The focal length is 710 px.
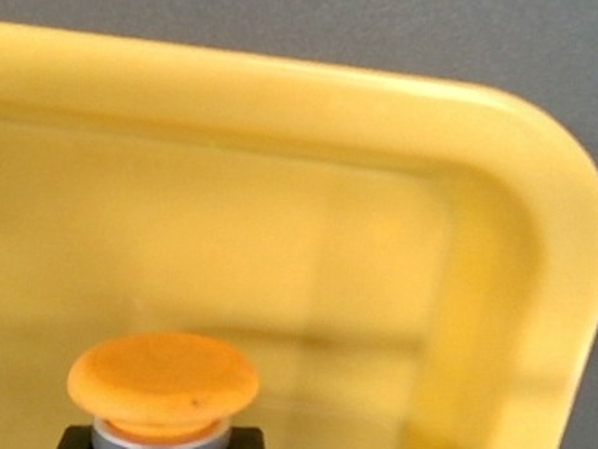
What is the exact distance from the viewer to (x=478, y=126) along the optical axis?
13.8 cm

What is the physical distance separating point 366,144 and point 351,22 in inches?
1.39

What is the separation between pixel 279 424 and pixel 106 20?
0.357ft

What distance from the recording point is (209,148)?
161mm

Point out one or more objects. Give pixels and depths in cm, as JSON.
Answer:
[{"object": "yellow-orange cap", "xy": [162, 384], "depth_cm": 13.7}]

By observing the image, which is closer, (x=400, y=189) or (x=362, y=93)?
(x=362, y=93)

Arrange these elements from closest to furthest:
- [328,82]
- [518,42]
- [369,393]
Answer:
[328,82] < [518,42] < [369,393]

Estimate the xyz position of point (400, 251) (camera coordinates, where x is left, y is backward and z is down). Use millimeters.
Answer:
(-24, -173, 7)

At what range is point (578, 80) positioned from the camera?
167 millimetres

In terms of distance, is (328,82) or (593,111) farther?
(593,111)

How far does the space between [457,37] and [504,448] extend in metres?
0.091

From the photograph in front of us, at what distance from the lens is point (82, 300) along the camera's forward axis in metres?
0.169

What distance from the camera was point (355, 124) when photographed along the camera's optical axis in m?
0.135

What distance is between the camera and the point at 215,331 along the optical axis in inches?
6.87

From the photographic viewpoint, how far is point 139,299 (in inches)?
6.69

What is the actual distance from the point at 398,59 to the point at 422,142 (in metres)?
0.031

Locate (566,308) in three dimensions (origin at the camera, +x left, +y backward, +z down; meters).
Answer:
(-0.054, -0.152, 0.017)

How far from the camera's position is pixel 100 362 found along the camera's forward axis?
14.3 cm
